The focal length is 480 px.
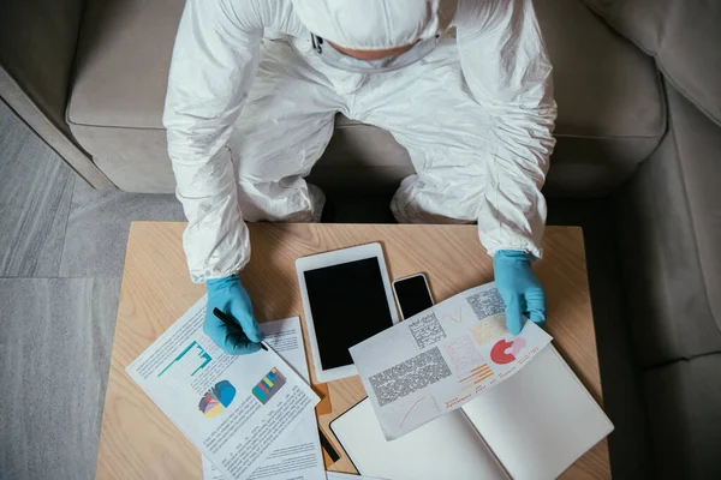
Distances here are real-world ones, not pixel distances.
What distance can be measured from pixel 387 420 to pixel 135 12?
0.91 meters

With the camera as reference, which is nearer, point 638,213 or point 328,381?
point 328,381

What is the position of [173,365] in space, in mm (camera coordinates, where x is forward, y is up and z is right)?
(764, -199, -295)

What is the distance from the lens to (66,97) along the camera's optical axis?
95cm

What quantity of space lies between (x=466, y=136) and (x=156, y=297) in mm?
624

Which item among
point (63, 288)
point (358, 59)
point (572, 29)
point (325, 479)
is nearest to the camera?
point (358, 59)

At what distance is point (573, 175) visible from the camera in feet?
3.76

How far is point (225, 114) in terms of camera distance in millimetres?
739

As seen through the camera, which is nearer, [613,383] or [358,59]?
[358,59]

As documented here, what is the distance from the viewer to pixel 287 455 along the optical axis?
28.5 inches

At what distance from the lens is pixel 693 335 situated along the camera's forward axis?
982 mm

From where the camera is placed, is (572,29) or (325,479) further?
(572,29)

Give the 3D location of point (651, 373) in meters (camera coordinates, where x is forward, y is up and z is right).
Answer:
(1.11, -0.31, 0.67)

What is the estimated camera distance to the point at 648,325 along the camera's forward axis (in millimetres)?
1106

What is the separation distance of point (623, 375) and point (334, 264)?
803 mm

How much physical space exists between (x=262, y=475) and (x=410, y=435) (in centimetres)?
23

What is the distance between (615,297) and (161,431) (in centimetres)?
108

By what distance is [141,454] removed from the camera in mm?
730

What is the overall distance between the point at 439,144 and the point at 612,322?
0.66 meters

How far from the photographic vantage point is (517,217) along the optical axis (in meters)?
0.80

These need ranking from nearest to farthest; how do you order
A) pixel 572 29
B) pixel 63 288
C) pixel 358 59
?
pixel 358 59 < pixel 572 29 < pixel 63 288

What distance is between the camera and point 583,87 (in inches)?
38.6

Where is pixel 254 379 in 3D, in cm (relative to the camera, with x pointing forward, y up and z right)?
(76, -22, -17)
